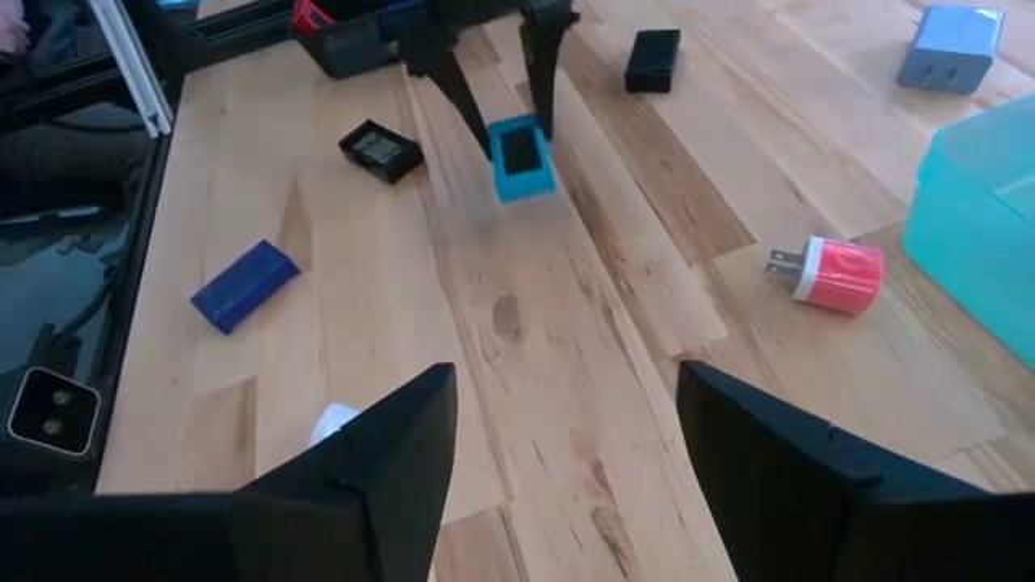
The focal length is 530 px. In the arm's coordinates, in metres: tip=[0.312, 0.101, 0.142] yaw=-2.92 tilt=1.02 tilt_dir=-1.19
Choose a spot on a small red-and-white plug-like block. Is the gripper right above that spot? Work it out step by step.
Small red-and-white plug-like block: at (835, 272)
Where the gripper would land: (638, 536)
Error right in the image ~ 0.111 m
Error up in the image ~ 0.109 m
Image right, in the arm's axes = (cos(yaw), sin(yaw)) = (cos(-2.92), sin(-2.92)) = (-0.976, -0.220)
Image up, in the arm's axes = (-sin(yaw), cos(yaw)) = (0.220, -0.976)
Move = error right * image right + error up * image up = 0.111 * (-0.976, -0.220) + 0.109 * (0.220, -0.976) = (-0.084, -0.131) m
New position = tip + move = (0.312, 0.101) + (-0.084, -0.131) = (0.228, -0.030) m
Length of the move = sqrt((-0.084)**2 + (-0.131)**2) = 0.156 m
Lined up (within 0.02 m)? 0.156 >= 0.02, so no
